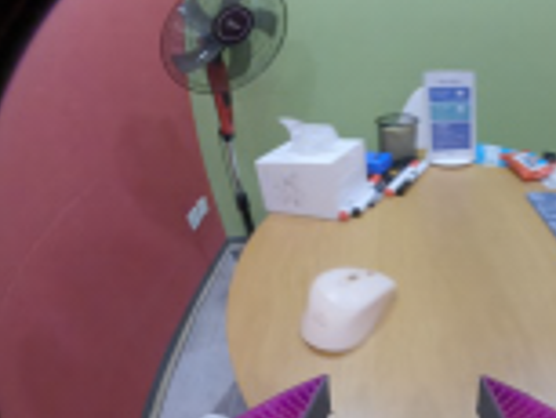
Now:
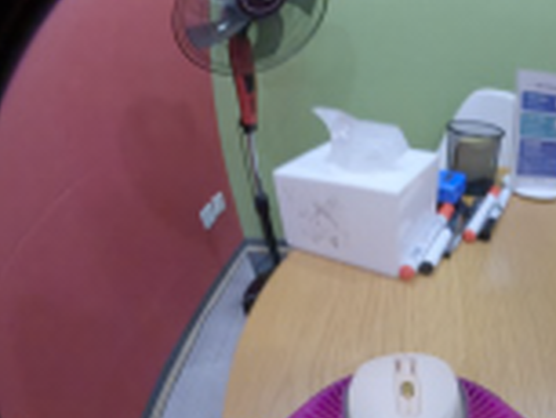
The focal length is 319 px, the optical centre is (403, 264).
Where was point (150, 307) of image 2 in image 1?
[150, 300]
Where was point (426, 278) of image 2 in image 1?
[357, 218]
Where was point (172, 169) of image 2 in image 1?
[162, 177]
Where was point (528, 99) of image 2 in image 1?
[434, 93]
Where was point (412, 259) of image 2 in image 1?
[346, 207]
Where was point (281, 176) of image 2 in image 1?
[260, 163]
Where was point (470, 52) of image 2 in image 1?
[414, 54]
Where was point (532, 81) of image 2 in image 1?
[436, 79]
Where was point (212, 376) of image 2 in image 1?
[208, 358]
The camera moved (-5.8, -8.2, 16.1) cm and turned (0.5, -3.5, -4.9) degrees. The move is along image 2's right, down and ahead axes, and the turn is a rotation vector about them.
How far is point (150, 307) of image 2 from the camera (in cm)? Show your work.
In image 1: (150, 300)
Lens distortion: too large to triangulate
Depth: about 84.0 cm
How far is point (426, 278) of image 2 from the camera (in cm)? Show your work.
In image 1: (357, 218)
Lens distortion: small
Without the rotation = (357, 218) rotated by (-0.5, 3.5, 4.9) degrees = (381, 218)
Shift in y = 218 - 278 = -60 px
Pixels from centre = 218 - 264 = -46 px
Depth = (focal length * move down - pixels from centre * move ahead) / shift = (319 * (-8.2) - (-46) * 16.1) / (-60) = (-2615.8 - (-740.6)) / (-60) = -1875.2 / (-60) = 31.3 cm
